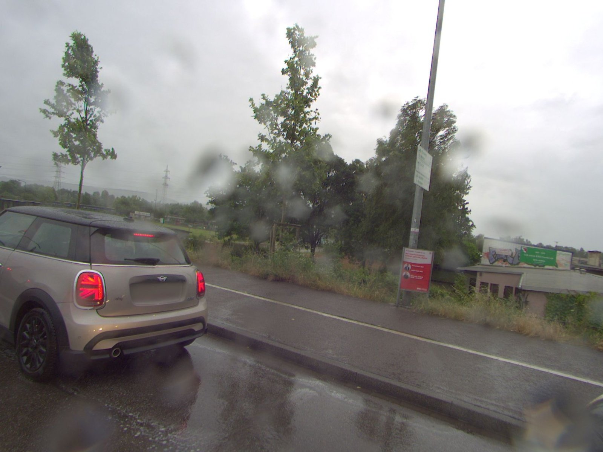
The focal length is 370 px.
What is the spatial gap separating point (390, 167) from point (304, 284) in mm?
24654

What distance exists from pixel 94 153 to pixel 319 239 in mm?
28865

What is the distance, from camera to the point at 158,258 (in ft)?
12.7

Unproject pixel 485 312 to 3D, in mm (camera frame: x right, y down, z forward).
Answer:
(3614, 1632, 7237)

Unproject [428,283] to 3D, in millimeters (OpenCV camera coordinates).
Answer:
(2735, 1198, 7949)

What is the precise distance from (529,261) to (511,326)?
49.1 m

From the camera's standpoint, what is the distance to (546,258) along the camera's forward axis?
47793 millimetres

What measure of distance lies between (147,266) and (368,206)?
31012 millimetres

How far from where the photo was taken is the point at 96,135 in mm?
17058

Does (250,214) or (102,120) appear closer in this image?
(102,120)

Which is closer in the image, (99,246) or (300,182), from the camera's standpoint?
(99,246)

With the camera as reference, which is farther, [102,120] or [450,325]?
[102,120]

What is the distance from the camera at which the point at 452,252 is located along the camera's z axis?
48839 mm

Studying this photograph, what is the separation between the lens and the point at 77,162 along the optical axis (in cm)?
1691

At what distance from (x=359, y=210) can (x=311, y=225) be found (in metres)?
6.57

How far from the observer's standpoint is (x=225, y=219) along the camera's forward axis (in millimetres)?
42560

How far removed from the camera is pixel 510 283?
33.8m

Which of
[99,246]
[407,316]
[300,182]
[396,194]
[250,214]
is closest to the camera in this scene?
[99,246]

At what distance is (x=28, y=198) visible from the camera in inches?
805

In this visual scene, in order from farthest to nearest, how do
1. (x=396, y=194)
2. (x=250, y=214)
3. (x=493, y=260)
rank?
(x=493, y=260)
(x=250, y=214)
(x=396, y=194)

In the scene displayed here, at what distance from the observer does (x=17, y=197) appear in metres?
20.1

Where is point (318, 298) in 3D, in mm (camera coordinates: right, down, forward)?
(375, 1494, 7971)

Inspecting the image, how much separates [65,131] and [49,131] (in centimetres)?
76
